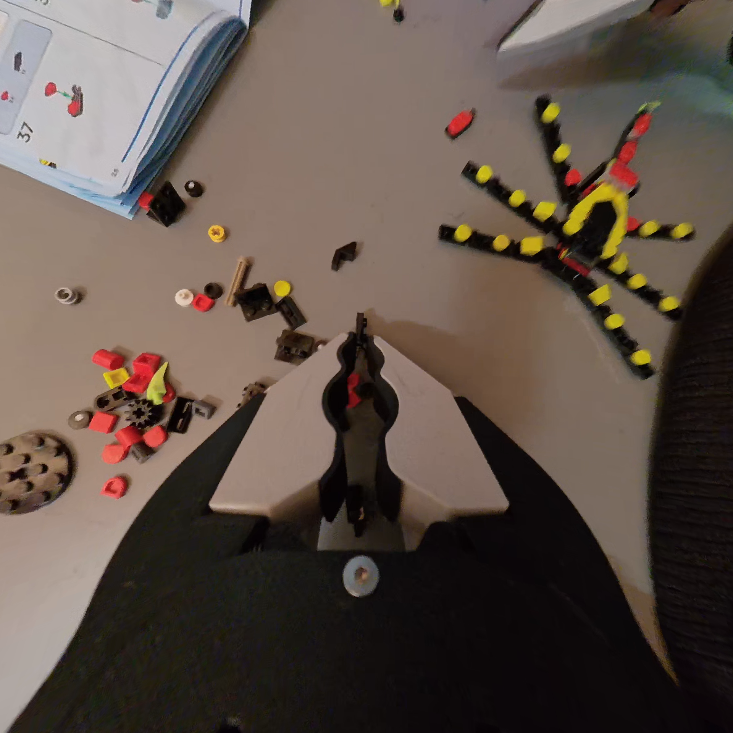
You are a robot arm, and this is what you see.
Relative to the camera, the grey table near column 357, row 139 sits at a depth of 180 mm.
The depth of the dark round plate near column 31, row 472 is 126 mm.
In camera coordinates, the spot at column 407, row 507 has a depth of 71 mm.
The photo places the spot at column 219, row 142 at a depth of 167 mm.
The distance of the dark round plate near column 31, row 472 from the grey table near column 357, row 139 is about 227 mm.
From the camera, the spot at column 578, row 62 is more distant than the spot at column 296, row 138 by 41 mm.
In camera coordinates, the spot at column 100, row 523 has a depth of 131 mm.
